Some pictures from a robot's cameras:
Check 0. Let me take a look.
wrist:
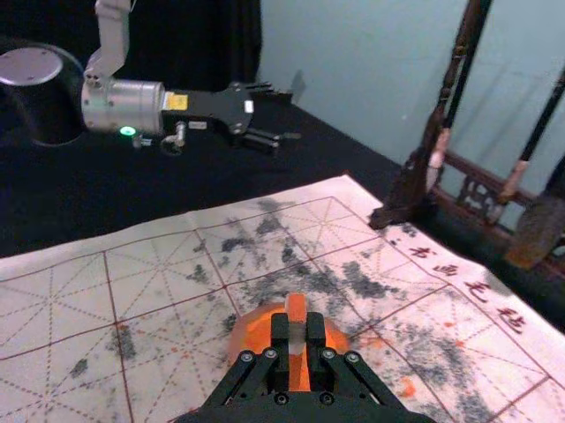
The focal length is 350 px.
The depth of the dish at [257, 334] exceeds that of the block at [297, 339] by 0.124 metres.
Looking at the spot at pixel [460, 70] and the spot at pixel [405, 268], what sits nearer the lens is the spot at pixel [460, 70].
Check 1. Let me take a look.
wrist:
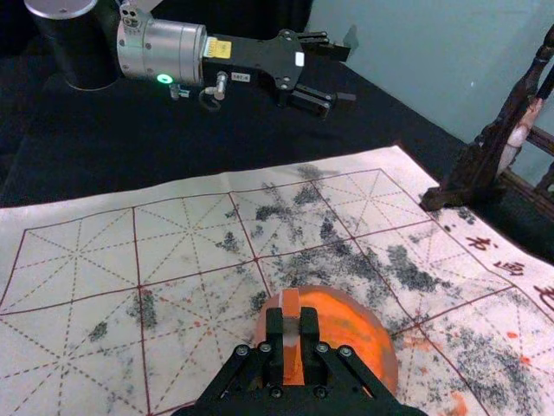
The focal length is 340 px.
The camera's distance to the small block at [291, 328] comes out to 0.153 metres.
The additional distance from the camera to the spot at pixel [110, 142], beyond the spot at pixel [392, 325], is 0.176 metres.
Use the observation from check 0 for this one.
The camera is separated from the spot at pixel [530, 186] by 0.402 metres.
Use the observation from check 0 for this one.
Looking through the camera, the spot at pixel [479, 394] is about 0.254 metres away.
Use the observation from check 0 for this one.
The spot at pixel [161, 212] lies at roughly 0.432 metres from the camera.
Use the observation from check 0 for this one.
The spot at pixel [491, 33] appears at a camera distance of 0.411 metres.
